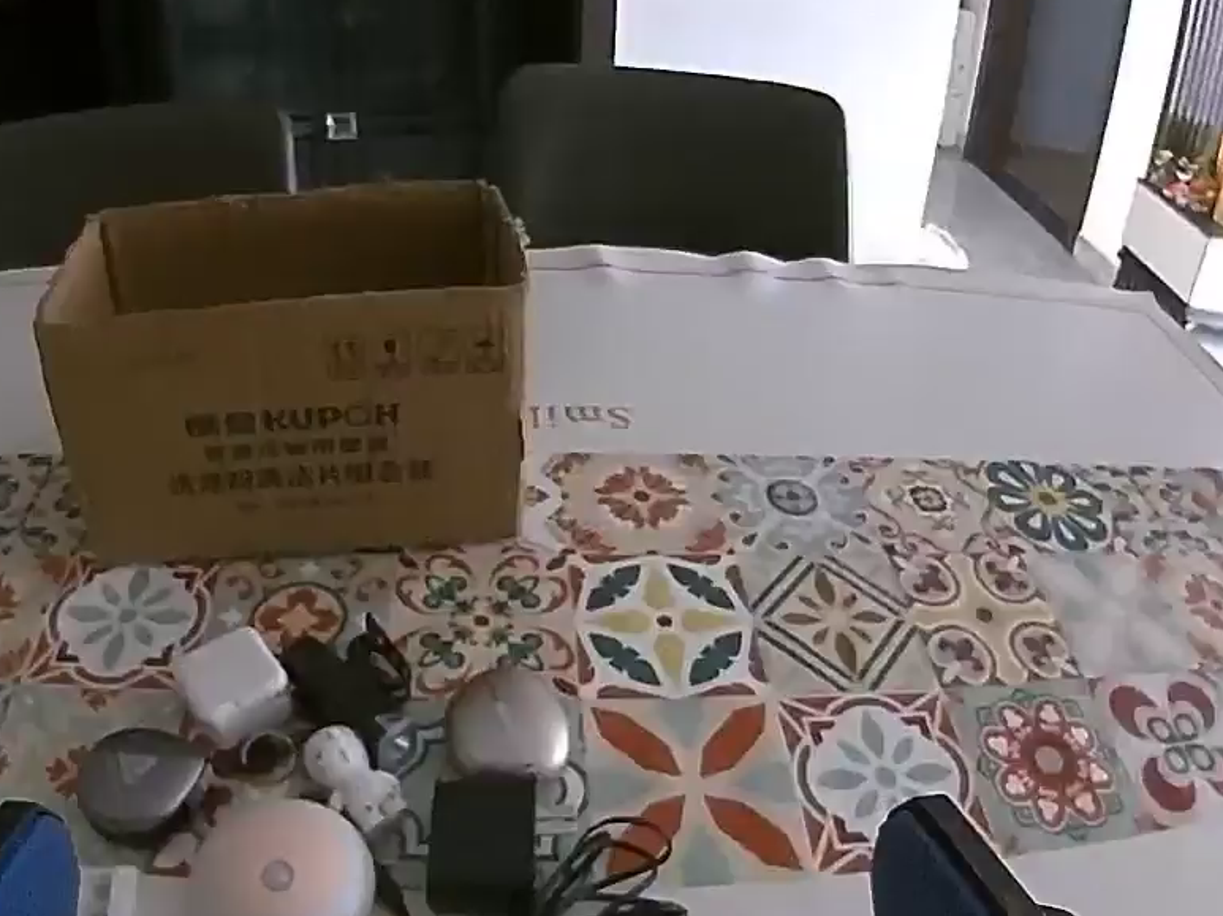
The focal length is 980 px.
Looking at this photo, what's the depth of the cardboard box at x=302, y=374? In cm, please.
Approx. 44.6 centimeters

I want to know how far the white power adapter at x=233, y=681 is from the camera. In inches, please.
Approx. 16.4 inches

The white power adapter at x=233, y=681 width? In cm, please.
Approx. 4.6 centimeters

